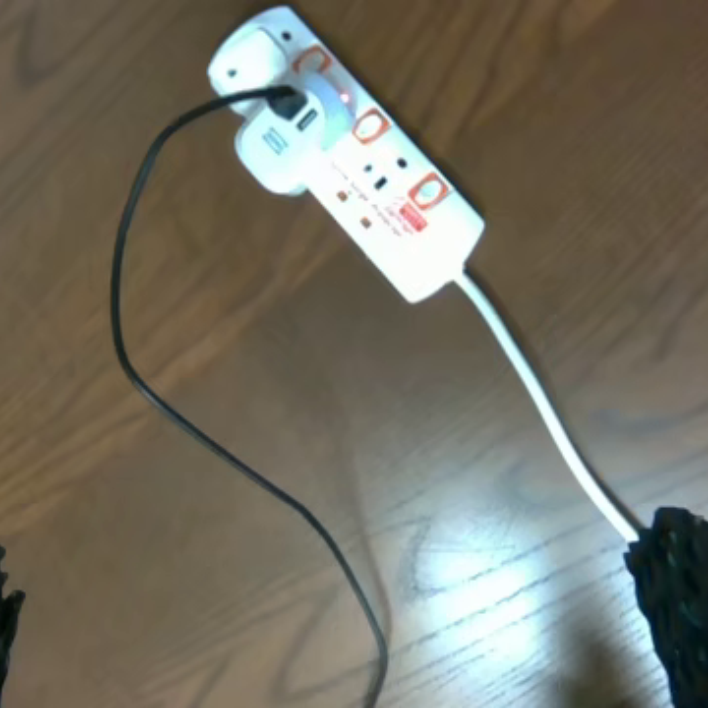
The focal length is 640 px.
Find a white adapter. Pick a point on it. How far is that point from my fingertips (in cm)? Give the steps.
Where the fingertips would meet: at (297, 585), depth ≈ 9.5 cm
White adapter: at (325, 144), depth ≈ 37.0 cm
Forward = object depth - fingertip depth = 37.0 - 9.5 = 27.5 cm
Right of the fingertips ≈ 1.6 cm
Down from the fingertips ≈ -15.5 cm
Straight-line distance = sqrt(forward^2 + right^2 + down^2) = sqrt(27.5^2 + 1.6^2 + (-15.5)^2) = 31.6 cm
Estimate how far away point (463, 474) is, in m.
0.42
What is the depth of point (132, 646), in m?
0.52
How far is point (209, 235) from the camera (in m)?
0.45
